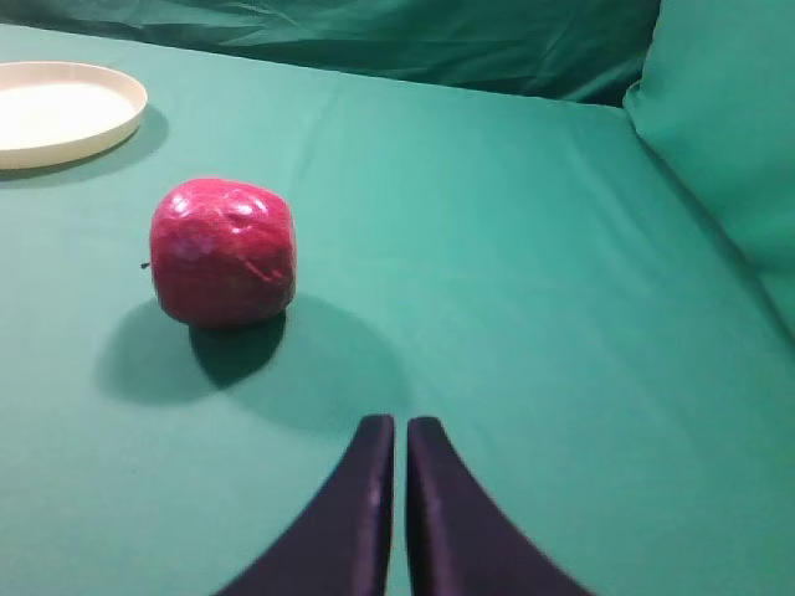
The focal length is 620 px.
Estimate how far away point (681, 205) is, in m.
0.509
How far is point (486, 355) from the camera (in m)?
0.346
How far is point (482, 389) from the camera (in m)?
0.326
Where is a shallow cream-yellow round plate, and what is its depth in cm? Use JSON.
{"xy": [61, 113], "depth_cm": 52.8}
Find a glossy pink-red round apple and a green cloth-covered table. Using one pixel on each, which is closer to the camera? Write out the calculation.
Glossy pink-red round apple: pixel (221, 253), depth ≈ 29.1 cm
Green cloth-covered table: pixel (522, 286), depth ≈ 40.1 cm
Compare the depths: 29.1 < 40.1
Answer: glossy pink-red round apple
